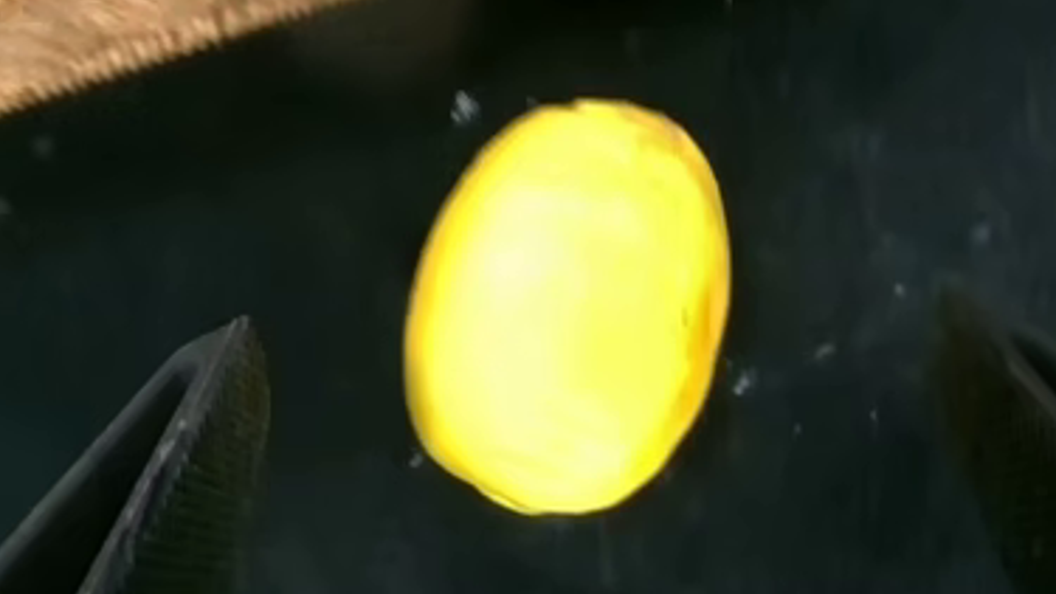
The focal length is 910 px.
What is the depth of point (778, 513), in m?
0.223
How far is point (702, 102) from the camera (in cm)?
20.7
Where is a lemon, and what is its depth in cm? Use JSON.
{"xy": [570, 299], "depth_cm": 15.4}
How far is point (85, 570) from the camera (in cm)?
9.0
